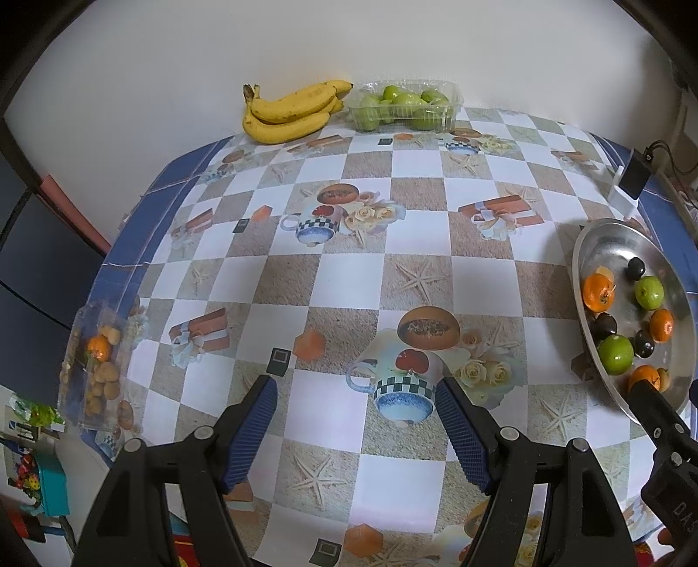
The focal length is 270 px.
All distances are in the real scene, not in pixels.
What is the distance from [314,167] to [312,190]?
54mm

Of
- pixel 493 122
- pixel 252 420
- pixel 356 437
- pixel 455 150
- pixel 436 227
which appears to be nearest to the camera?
pixel 252 420

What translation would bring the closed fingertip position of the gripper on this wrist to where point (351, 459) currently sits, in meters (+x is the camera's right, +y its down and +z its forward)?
(-0.001, 0.083, 0.054)

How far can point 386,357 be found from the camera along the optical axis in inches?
8.46

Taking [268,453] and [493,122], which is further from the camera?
[493,122]

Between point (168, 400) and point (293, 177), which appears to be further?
point (293, 177)

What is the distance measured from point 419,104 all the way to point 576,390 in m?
0.435

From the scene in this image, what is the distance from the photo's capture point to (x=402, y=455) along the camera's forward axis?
0.587 feet

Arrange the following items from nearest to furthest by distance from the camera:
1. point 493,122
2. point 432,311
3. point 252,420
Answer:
point 252,420, point 432,311, point 493,122

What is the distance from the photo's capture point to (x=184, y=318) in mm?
279

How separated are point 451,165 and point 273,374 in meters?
0.324

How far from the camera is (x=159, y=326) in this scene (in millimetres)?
283

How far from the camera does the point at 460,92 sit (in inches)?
12.26

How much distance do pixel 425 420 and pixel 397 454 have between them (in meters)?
0.035

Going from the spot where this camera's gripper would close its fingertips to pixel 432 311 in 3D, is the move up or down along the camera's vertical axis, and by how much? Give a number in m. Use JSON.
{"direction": "up", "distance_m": 0.031}

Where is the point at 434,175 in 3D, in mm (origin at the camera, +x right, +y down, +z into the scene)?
(102, -165, 297)

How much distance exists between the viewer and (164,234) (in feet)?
1.224

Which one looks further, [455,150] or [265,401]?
[455,150]

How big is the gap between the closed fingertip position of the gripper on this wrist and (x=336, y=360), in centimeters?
9.3

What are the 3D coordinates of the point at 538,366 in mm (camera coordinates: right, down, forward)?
(155, 50, 183)

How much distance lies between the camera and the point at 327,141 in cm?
37.9

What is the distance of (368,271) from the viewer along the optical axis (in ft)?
0.837

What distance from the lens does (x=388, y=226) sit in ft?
0.902

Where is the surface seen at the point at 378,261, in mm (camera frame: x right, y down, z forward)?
(24, -44, 258)

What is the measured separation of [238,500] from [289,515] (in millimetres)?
51

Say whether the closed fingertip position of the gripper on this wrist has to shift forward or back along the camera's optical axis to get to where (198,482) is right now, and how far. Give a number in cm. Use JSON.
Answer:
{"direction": "back", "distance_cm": 8.0}

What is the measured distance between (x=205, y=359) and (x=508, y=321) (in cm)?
29.7
